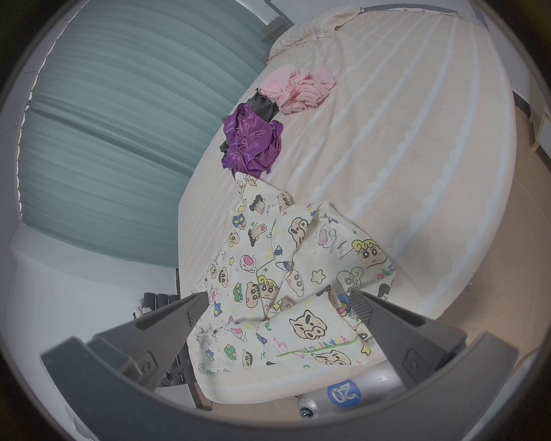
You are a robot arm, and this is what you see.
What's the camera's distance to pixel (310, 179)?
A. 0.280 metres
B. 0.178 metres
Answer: A. 0.280 metres
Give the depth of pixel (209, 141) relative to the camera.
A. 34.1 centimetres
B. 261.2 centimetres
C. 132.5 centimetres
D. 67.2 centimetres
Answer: C. 132.5 centimetres
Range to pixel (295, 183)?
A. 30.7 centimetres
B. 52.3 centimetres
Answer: A. 30.7 centimetres
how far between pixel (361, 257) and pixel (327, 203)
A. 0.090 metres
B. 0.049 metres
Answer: A. 0.090 metres
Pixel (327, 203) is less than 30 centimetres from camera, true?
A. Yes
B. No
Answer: A. Yes
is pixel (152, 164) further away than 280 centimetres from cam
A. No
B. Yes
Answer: A. No
